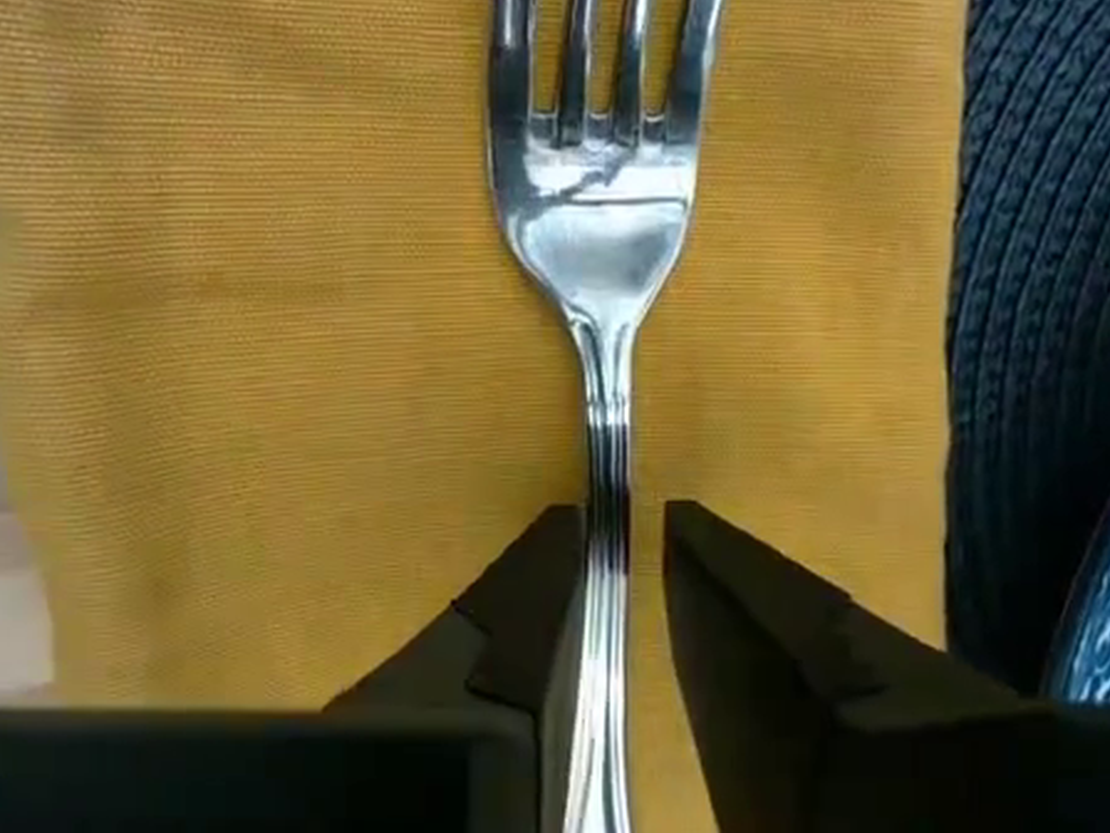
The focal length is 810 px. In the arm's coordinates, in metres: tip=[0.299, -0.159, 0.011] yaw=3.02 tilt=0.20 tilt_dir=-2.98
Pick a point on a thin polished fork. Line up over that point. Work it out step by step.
Thin polished fork: at (588, 172)
Going straight down, the gripper lands at: (623, 538)
Offset right in the picture ≈ -0.004 m
Offset up in the picture ≈ 0.048 m
Picture right, in the arm's axes = (cos(yaw), sin(yaw)) = (cos(3.02), sin(3.02)) = (-0.993, 0.121)
Picture up, in the arm's axes = (-sin(yaw), cos(yaw)) = (-0.121, -0.993)
Move = offset right × picture right + offset up × picture up = -0.004 × (-0.993, 0.121) + 0.048 × (-0.121, -0.993) = (-0.002, -0.048) m
Goal = tip + move = (0.299, -0.159) + (-0.002, -0.048) = (0.297, -0.207) m
Distance to move = √((-0.002)² + (-0.048)²) = 0.048 m
Lined up before moving (within 0.02 m)? 0.048 ≥ 0.02, so no
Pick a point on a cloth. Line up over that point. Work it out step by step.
Cloth: at (276, 358)
Going straight down, the gripper lands at: (623, 538)
Offset right in the picture ≈ -0.044 m
Offset up in the picture ≈ 0.025 m
Picture right, in the arm's axes = (cos(yaw), sin(yaw)) = (cos(3.02), sin(3.02)) = (-0.993, 0.121)
Picture up, in the arm's axes = (-sin(yaw), cos(yaw)) = (-0.121, -0.993)
Move = offset right × picture right + offset up × picture up = -0.044 × (-0.993, 0.121) + 0.025 × (-0.121, -0.993) = (0.041, -0.030) m
Goal = tip + move = (0.299, -0.159) + (0.041, -0.030) = (0.340, -0.189) m
Distance to move = √(0.041² + (-0.030)²) = 0.051 m
Lined up before moving (within 0.02 m)? 0.051 ≥ 0.02, so no
